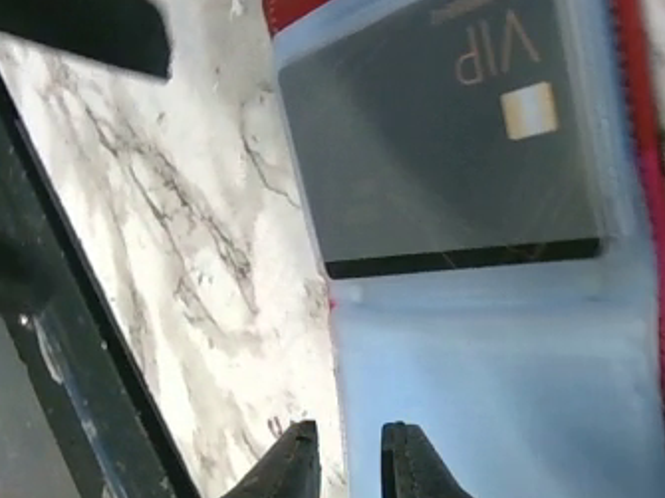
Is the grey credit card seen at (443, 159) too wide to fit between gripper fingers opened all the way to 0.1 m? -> nope
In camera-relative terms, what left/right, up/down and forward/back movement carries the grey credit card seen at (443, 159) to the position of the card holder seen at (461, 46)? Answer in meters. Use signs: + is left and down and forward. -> (-0.003, -0.019, -0.011)
